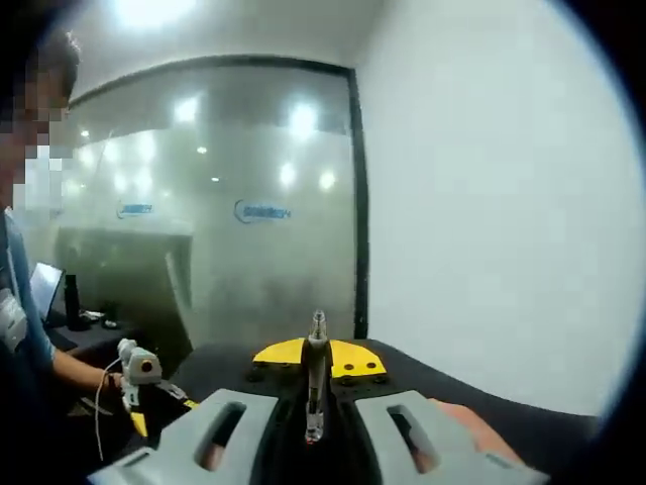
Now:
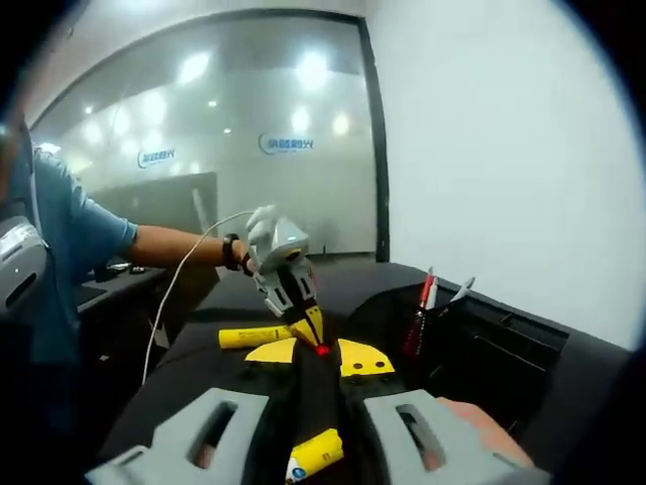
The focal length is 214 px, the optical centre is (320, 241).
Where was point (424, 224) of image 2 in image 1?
[404, 304]
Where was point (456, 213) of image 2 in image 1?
[438, 298]
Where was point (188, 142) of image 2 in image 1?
[168, 197]
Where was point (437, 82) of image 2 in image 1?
[426, 147]
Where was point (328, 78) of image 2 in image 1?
[314, 139]
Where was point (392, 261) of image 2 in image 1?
[370, 335]
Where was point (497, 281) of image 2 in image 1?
[477, 370]
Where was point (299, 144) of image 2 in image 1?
[275, 214]
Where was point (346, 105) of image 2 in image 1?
[330, 170]
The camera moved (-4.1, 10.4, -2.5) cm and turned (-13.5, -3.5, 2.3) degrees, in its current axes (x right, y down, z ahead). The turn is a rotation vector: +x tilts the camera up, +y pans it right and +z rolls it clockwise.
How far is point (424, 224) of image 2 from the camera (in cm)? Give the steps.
Match in image 1: (404, 304)
Lens distortion: too large to triangulate
Depth ≈ 69.7 cm
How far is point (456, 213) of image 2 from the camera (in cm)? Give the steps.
Match in image 1: (438, 298)
Lens distortion: too large to triangulate
Depth ≈ 53.4 cm
